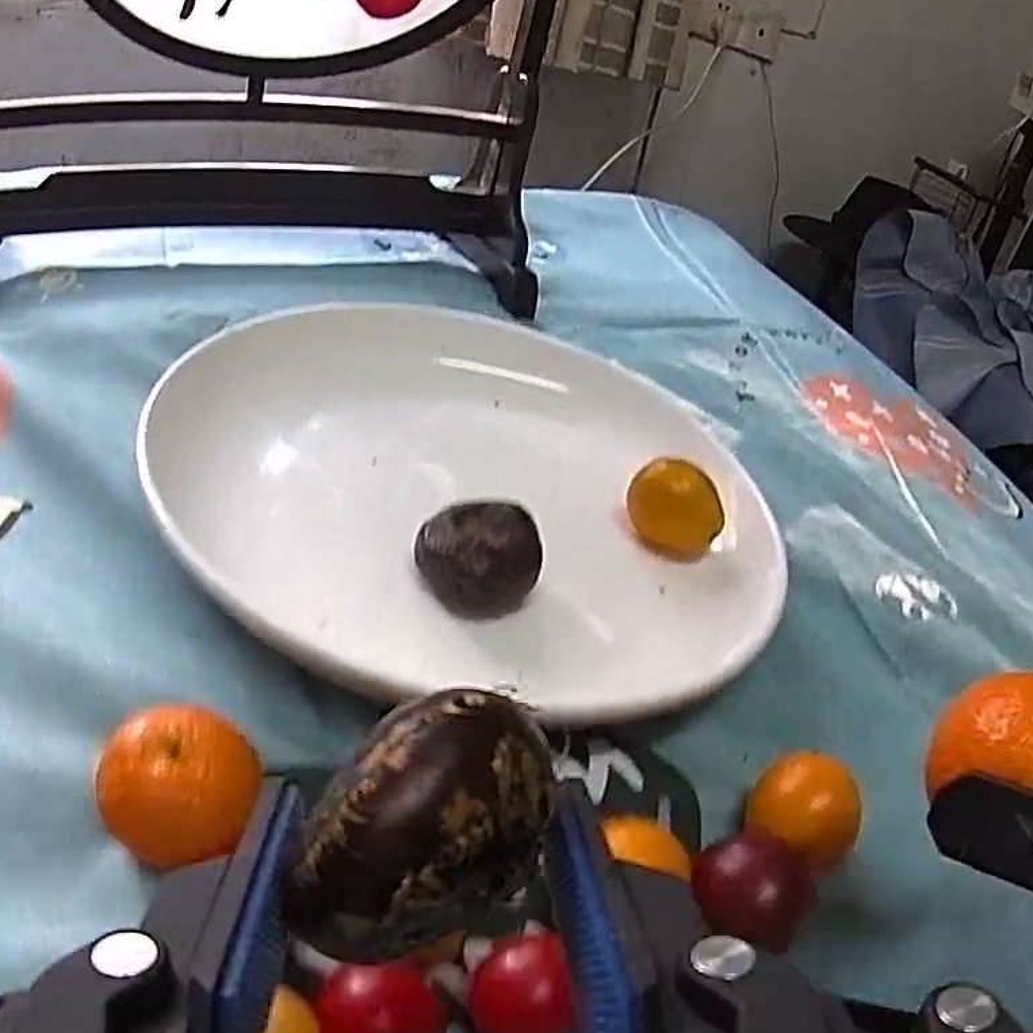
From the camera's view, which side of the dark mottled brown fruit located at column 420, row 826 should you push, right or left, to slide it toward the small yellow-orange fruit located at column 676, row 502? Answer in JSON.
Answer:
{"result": "left"}
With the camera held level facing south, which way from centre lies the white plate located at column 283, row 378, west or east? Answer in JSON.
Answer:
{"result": "east"}
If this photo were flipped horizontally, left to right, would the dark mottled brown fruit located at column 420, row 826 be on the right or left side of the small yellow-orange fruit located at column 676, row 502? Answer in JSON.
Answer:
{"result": "right"}
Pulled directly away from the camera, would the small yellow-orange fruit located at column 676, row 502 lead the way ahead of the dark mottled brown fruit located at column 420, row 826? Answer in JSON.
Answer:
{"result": "yes"}
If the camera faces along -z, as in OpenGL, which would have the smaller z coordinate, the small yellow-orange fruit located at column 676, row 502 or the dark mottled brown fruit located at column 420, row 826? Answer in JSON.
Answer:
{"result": "the small yellow-orange fruit"}
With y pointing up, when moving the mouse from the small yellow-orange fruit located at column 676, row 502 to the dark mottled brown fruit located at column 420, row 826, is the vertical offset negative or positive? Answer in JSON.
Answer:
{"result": "negative"}
